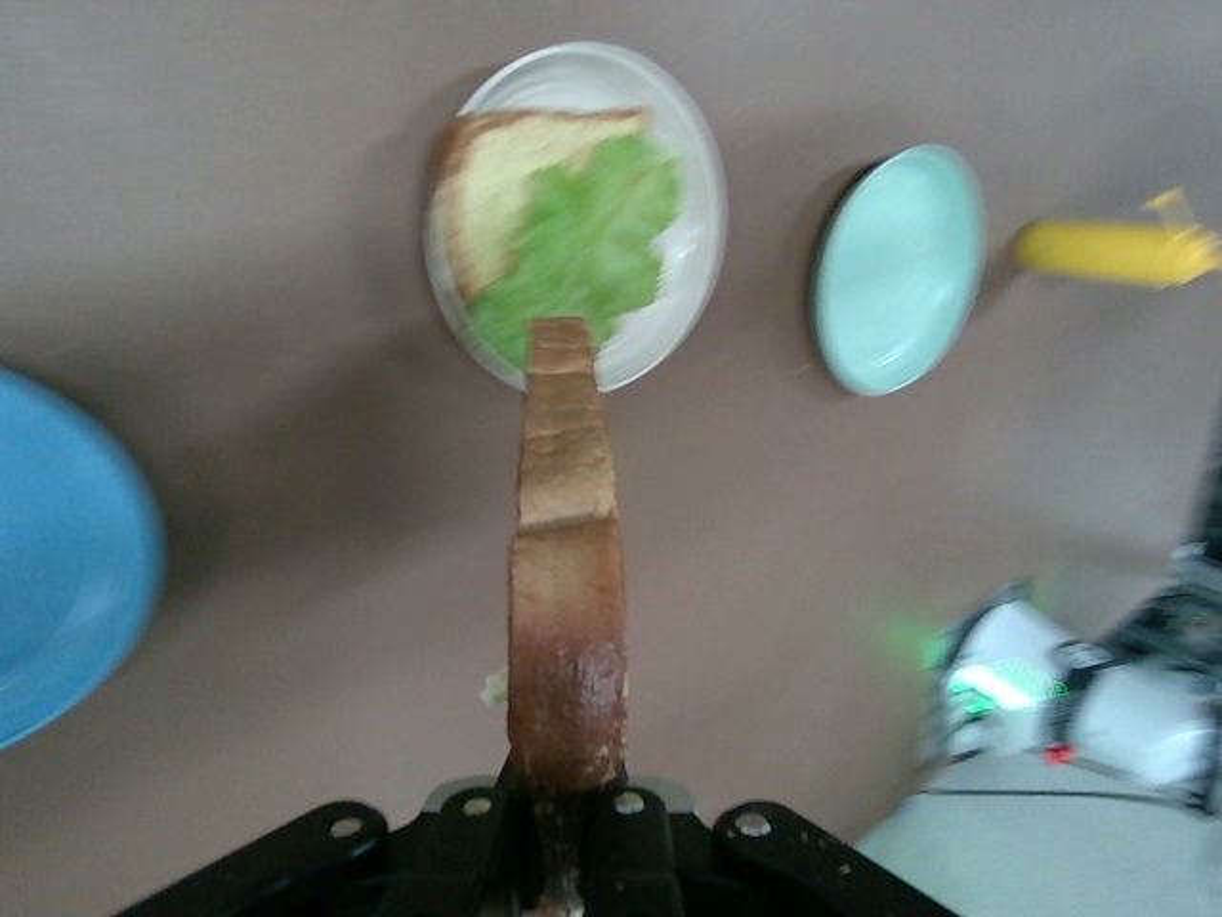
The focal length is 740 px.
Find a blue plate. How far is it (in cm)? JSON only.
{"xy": [902, 262], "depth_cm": 64.6}
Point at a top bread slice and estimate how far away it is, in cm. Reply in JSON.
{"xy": [493, 151], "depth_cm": 38.5}
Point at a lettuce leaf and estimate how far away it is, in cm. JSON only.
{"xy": [587, 262], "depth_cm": 43.5}
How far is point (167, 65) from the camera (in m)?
0.328
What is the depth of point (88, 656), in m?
0.368
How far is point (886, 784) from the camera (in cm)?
97.2
